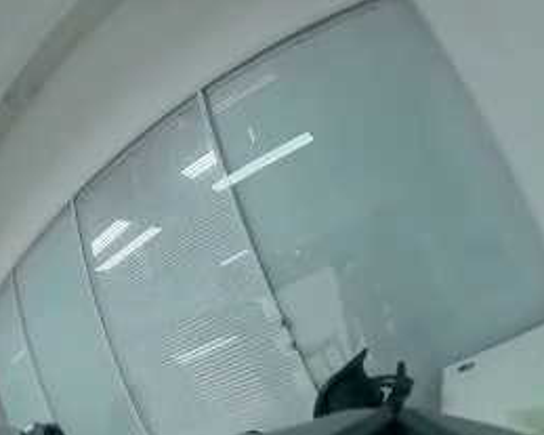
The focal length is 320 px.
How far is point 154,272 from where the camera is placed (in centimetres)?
166.4

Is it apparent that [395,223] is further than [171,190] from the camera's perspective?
No

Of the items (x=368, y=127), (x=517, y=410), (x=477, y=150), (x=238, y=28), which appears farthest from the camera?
(x=238, y=28)

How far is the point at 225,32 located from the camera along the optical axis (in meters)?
1.65

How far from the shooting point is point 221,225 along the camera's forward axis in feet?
4.92

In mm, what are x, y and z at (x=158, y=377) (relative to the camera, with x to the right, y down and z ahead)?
(-633, 796, 1616)

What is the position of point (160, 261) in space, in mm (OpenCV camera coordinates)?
(-557, 208, 1649)

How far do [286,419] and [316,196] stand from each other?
3.210ft

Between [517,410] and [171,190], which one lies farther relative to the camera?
[171,190]

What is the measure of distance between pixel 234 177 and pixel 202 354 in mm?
824

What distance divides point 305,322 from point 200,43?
1534mm

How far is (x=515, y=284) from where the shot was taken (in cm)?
90.5

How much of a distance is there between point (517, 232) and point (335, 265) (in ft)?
2.42

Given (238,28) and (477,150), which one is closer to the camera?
(477,150)

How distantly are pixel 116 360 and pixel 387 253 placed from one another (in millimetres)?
1620

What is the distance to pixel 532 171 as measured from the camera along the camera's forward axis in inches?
35.62

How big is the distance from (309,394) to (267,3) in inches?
74.09

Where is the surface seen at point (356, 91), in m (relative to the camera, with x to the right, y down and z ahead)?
(0.327, -0.544, 1.288)

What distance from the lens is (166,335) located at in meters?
1.60

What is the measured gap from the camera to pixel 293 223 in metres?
1.34

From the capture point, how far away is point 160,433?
63.16 inches

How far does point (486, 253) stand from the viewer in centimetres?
97.3

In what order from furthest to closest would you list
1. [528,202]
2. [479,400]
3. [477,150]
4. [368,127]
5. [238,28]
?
[238,28] > [368,127] > [477,150] > [528,202] > [479,400]
